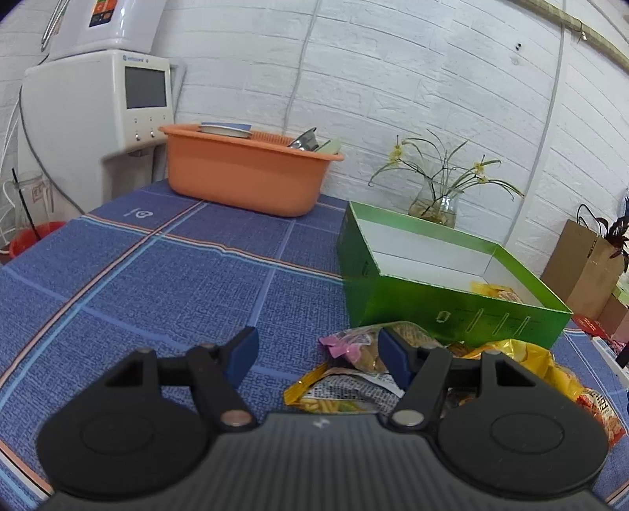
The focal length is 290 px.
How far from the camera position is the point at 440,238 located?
43.0cm

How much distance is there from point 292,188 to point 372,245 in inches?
5.92

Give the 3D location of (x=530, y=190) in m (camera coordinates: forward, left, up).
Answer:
(0.650, -0.572, 0.197)

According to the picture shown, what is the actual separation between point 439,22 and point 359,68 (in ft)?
0.822

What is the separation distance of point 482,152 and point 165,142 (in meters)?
0.773

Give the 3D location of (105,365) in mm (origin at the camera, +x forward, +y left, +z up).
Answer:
(150, 151, -71)

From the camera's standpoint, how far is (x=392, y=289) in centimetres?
22.5

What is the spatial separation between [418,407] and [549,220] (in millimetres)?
918

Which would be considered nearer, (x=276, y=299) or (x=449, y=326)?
(x=449, y=326)

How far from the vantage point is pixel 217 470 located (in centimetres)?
4.2

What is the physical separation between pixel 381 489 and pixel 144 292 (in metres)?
0.255

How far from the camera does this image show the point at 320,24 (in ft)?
1.669

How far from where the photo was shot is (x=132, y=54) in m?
0.377

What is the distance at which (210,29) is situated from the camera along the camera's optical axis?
0.505 metres

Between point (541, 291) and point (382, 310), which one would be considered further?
point (541, 291)

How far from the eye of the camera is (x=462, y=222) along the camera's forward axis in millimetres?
711

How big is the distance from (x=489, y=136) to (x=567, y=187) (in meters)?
0.331

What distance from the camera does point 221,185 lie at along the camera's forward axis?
438 mm

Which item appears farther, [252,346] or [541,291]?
[541,291]

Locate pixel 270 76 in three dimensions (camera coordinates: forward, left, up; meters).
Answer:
(0.571, 0.124, 0.428)

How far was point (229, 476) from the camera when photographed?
40 mm

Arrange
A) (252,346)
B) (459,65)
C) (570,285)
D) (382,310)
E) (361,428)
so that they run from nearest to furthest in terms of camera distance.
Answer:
(361,428) → (252,346) → (382,310) → (459,65) → (570,285)

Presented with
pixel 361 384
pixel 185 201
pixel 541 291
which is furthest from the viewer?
pixel 185 201
